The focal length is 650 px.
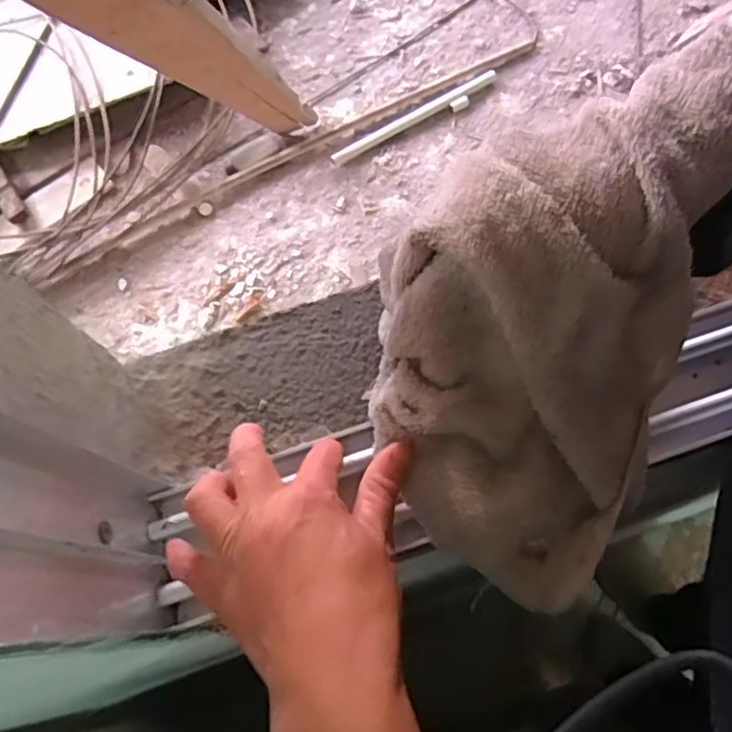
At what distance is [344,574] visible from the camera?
26.6cm

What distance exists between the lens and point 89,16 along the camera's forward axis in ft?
2.058

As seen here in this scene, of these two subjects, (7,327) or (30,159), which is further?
(30,159)

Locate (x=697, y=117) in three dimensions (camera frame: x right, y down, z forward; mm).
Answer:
(131, -98, 243)

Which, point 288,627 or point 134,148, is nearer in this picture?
point 288,627

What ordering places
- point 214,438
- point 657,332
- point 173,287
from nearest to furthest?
point 657,332 < point 214,438 < point 173,287

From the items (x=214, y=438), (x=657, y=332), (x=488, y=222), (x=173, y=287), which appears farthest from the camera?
(x=173, y=287)

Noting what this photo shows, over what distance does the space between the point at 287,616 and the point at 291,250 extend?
1.341 meters

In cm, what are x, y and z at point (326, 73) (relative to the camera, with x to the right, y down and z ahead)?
(-11.0, -80.9, 173.2)

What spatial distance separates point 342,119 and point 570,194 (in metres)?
1.541

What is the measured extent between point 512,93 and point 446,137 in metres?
0.221

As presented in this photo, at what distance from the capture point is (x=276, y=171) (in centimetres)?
162.0

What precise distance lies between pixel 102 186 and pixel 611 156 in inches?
64.90

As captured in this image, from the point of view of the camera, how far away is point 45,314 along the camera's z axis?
0.339 m

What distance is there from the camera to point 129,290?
1.558 m

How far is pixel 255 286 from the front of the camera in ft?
4.962

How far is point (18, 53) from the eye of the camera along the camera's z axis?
1627 mm

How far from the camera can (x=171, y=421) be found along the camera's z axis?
0.406m

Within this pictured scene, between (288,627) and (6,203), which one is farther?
(6,203)

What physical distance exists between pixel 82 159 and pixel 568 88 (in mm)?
1261

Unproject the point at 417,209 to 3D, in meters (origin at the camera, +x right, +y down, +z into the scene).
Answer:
(0.126, -0.386, 1.560)

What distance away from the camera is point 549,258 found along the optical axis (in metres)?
0.249

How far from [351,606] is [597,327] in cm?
14.7
